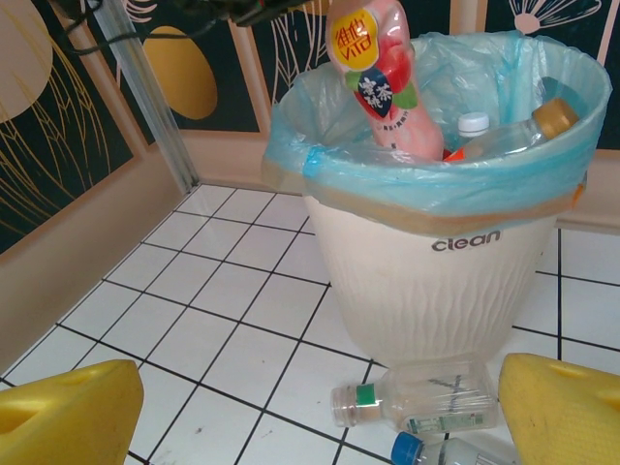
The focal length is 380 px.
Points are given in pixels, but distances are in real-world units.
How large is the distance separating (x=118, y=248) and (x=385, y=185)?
671mm

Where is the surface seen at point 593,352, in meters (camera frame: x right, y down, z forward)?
(0.320, 0.130, 0.427)

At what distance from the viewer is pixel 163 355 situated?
1.759ft

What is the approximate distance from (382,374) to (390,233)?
0.791ft

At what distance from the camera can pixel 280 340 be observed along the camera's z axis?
0.519m

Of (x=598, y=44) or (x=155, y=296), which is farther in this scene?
(x=155, y=296)

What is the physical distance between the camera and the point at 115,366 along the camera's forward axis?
3.34 inches

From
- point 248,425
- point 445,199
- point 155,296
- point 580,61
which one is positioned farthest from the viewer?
point 155,296

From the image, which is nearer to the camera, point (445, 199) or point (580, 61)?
point (445, 199)

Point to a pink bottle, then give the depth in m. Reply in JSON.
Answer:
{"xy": [378, 78], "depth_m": 0.299}

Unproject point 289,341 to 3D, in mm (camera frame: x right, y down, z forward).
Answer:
(-28, 141, 515)

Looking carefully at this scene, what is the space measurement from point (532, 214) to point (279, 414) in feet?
1.126

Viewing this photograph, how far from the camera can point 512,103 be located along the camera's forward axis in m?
0.390

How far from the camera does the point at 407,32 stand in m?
0.286

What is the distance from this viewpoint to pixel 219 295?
601 mm

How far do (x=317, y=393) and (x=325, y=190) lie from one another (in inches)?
11.01

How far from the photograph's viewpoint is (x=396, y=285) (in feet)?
1.078

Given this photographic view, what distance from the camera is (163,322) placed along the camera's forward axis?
583 mm
